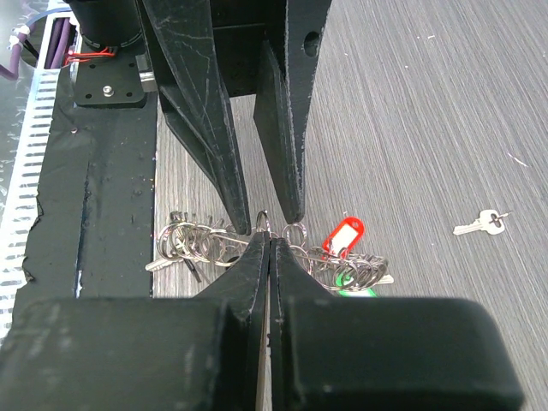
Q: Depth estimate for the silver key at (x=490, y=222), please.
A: ~31.8 cm
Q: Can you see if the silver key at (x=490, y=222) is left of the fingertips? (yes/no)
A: no
